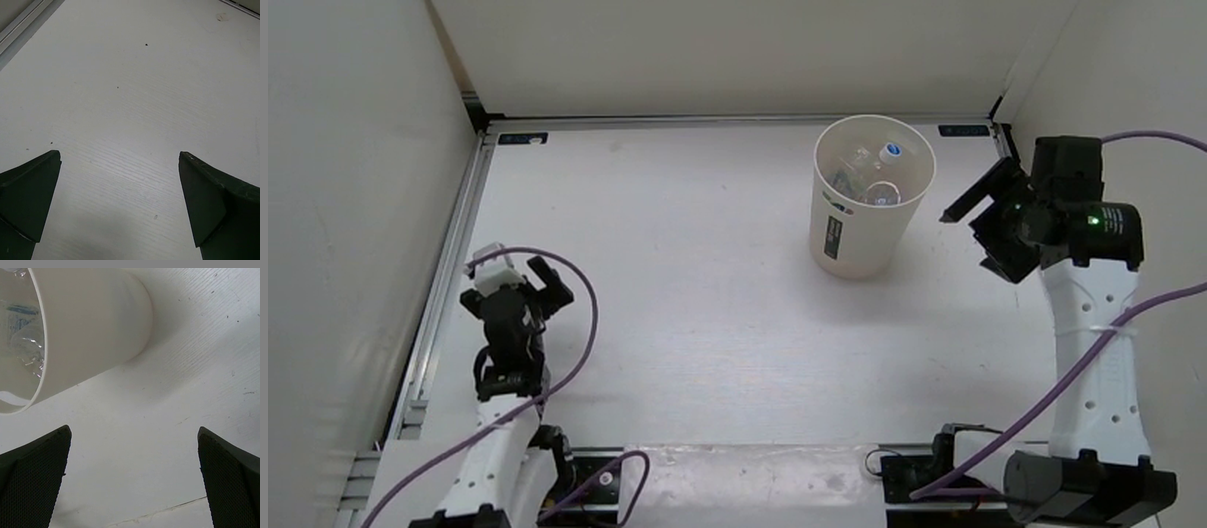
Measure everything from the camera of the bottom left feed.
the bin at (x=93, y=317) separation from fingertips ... 140 mm.
